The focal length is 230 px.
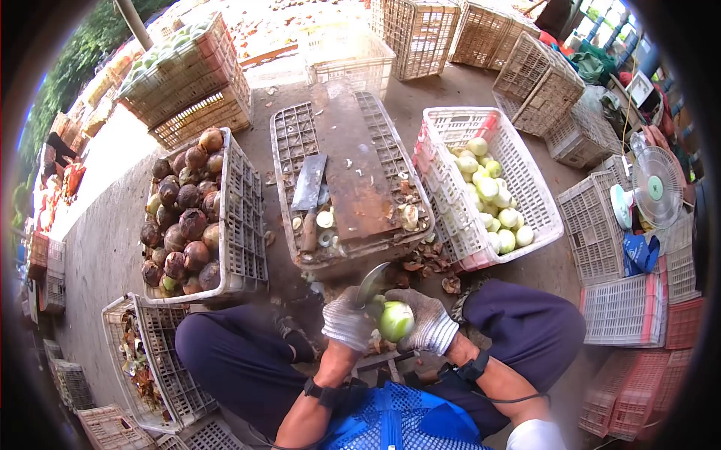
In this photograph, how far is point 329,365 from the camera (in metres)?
0.318

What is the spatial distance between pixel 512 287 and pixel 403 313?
348 millimetres

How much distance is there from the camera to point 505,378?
27.0 cm

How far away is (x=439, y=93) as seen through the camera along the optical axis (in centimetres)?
103.2

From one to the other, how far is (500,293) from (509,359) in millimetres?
245

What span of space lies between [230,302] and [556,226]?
1.082 m

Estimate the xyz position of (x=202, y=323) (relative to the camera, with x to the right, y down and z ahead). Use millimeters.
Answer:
(-237, 131, 275)

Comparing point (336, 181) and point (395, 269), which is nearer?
point (336, 181)

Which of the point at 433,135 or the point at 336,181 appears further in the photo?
the point at 433,135

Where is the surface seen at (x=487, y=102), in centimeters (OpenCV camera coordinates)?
(73.3, -76.8, 100.4)

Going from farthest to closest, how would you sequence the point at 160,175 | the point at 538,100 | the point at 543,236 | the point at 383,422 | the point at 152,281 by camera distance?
the point at 538,100 → the point at 543,236 → the point at 160,175 → the point at 152,281 → the point at 383,422

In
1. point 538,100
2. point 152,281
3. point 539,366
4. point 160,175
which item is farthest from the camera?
point 538,100

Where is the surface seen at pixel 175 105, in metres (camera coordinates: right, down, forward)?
(-0.791, -0.567, 0.633)

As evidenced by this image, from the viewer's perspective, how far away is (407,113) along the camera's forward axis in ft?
3.209

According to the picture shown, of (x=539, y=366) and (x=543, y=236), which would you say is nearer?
(x=539, y=366)

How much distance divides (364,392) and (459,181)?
1.781ft

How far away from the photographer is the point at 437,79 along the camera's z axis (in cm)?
104.6

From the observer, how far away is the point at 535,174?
1.950 feet

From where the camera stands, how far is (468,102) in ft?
3.306

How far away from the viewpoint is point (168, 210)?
49.6 cm

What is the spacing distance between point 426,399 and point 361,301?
0.233 metres

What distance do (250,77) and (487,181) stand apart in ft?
4.532

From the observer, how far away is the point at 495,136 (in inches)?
28.72
